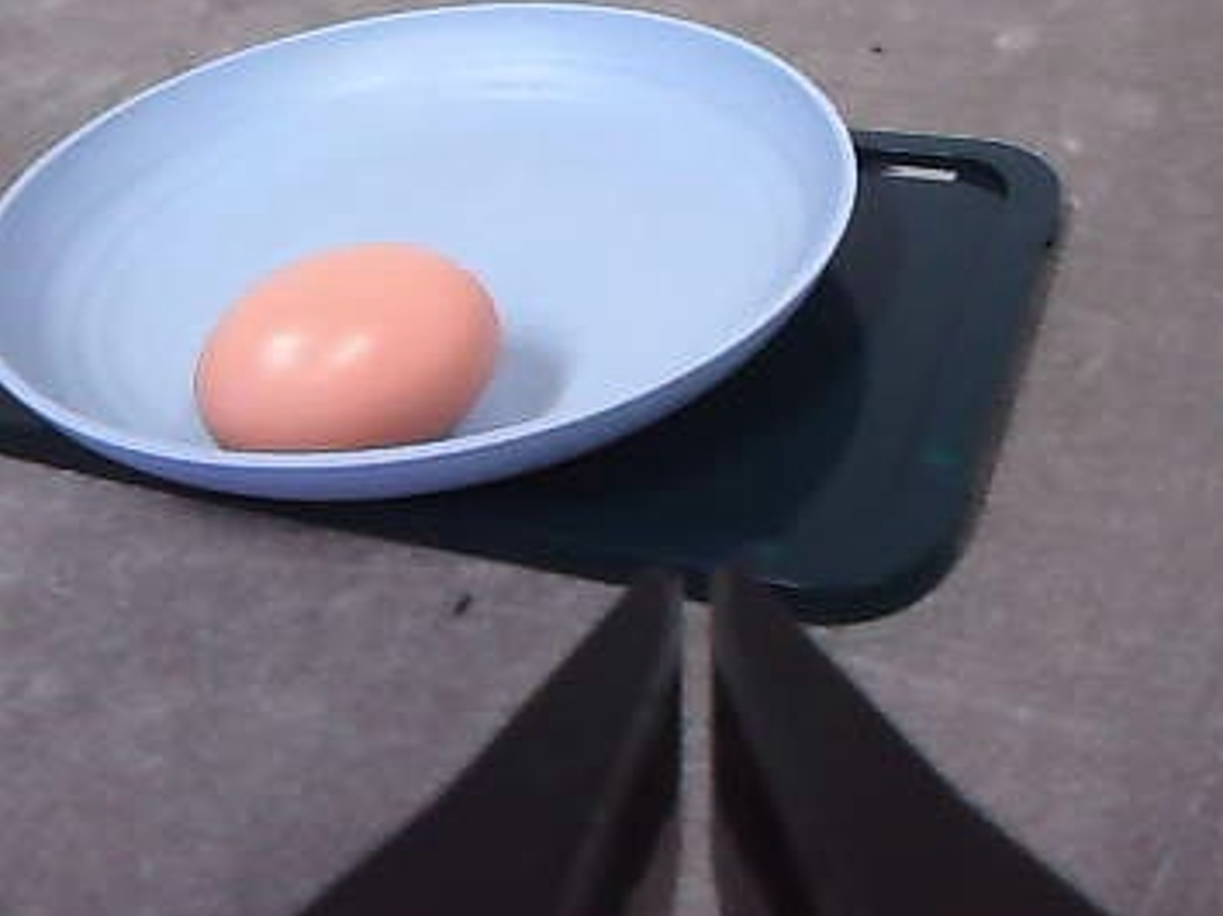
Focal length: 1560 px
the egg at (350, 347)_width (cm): 5.5
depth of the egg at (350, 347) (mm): 289
